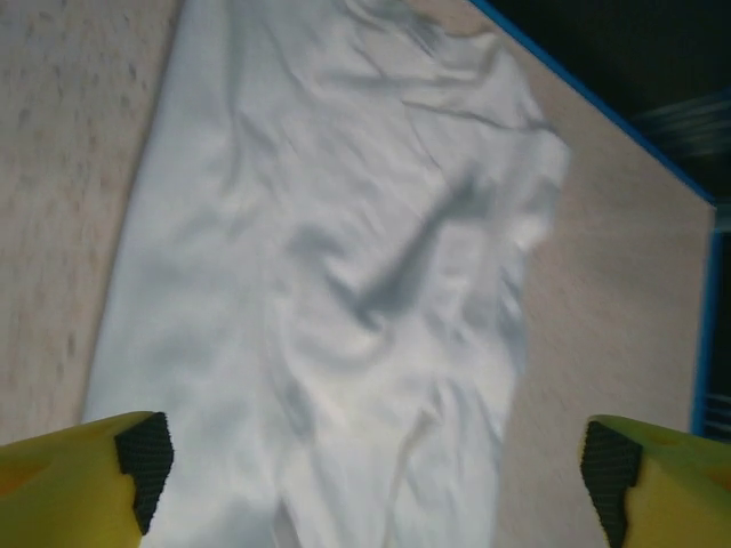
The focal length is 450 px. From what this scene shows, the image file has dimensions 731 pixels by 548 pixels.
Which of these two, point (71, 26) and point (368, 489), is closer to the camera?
point (71, 26)

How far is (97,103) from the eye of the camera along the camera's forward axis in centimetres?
18.3

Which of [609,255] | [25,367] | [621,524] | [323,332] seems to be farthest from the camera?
[609,255]

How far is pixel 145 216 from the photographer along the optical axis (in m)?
0.195

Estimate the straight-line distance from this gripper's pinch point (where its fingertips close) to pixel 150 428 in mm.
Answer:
44

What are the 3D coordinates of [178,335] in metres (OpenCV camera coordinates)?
(-0.086, 0.028, 0.203)

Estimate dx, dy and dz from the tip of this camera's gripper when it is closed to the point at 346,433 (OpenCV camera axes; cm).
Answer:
(-1.2, 5.9, 16.4)

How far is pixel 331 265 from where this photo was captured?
25.0 cm

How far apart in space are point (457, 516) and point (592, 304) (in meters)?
0.228

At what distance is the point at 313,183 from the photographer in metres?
0.242

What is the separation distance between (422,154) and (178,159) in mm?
151

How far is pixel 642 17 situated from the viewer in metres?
0.327

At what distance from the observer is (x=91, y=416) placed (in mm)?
184

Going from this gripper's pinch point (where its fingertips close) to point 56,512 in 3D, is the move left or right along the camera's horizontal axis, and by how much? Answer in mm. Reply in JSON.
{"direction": "left", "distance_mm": 45}

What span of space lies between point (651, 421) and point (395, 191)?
43.0cm

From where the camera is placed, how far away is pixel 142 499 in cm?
8.4

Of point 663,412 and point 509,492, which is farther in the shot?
point 663,412

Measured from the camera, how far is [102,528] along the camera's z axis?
0.073 meters

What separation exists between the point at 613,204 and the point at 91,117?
43.6 cm

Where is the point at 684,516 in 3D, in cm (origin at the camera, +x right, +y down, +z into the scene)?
(4.6, 3.5, 6.3)

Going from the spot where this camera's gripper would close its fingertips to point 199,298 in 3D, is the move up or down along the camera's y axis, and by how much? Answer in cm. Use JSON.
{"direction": "up", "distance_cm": 2.2}

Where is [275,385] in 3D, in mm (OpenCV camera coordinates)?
(-47, 58, 231)

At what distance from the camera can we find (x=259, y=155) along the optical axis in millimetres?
224

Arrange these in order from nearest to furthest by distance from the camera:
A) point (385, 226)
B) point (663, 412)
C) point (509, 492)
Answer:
1. point (385, 226)
2. point (509, 492)
3. point (663, 412)

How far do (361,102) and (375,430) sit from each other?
19.6 cm

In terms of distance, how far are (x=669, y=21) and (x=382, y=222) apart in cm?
27.2

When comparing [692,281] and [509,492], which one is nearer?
[509,492]
